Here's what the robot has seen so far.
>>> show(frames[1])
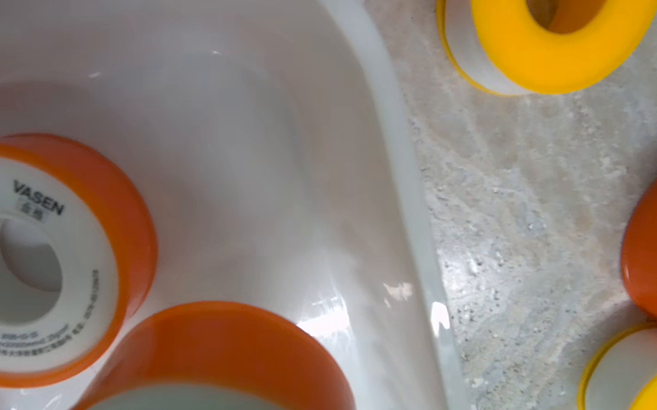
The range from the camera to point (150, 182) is 130 mm.
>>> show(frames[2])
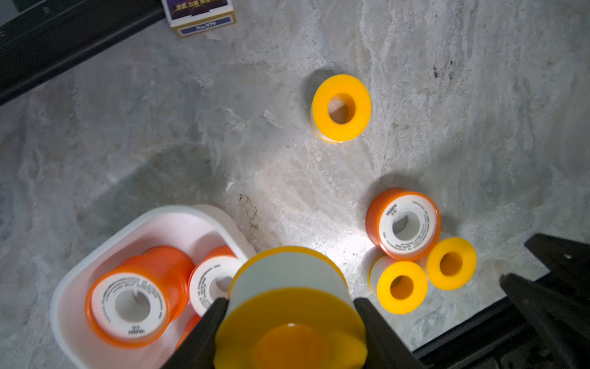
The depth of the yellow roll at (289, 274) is 73 mm.
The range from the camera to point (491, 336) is 269 mm.
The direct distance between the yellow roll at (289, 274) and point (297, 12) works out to 239 mm.
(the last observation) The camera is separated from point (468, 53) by 218 mm.
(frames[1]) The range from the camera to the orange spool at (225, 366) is 70 mm.
